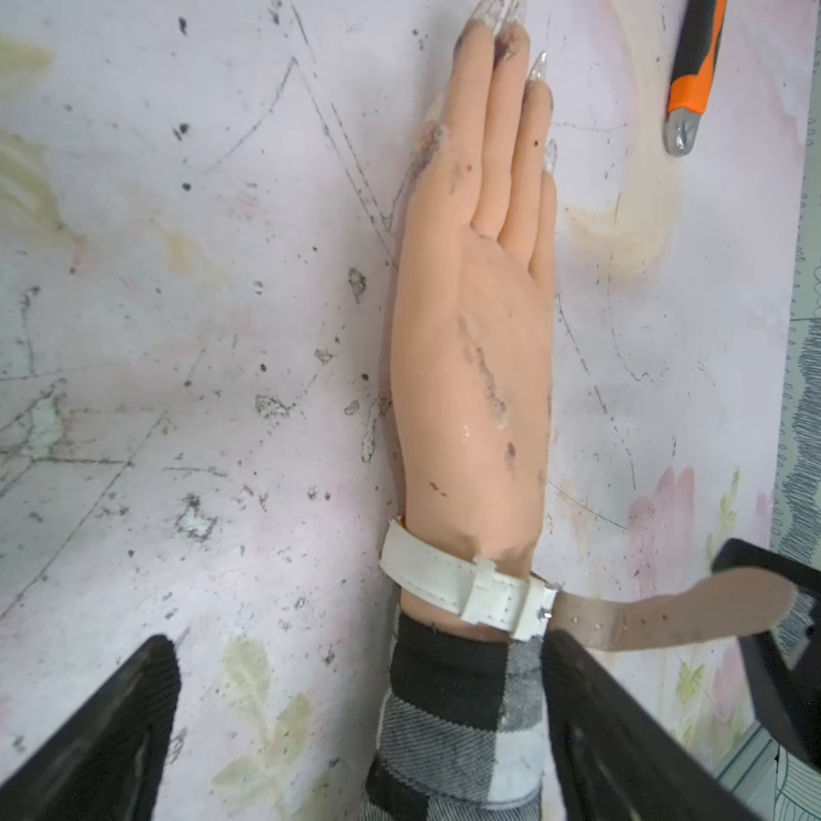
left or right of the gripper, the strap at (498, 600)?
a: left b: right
b
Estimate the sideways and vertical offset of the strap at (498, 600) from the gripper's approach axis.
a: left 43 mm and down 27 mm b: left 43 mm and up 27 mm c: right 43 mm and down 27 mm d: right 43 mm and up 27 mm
c
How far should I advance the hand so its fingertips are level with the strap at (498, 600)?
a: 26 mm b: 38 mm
b
